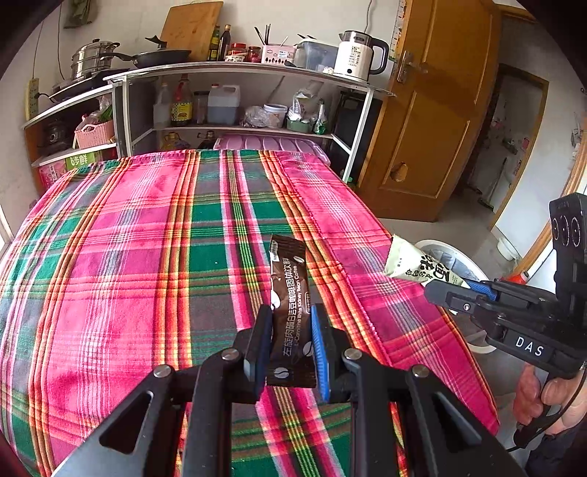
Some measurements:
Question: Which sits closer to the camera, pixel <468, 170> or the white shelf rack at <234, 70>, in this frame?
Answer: The white shelf rack at <234, 70>.

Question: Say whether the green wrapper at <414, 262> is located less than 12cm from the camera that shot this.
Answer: No.

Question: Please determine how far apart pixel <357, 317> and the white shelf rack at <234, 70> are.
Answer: Around 95.8cm.

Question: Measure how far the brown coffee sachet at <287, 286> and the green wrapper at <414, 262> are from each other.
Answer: Around 9.8cm.

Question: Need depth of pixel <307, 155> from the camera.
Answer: Around 44.5cm.

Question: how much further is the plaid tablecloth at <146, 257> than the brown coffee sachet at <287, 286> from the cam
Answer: Around 6.3cm.

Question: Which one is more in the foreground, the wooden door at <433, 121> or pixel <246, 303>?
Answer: Pixel <246, 303>.

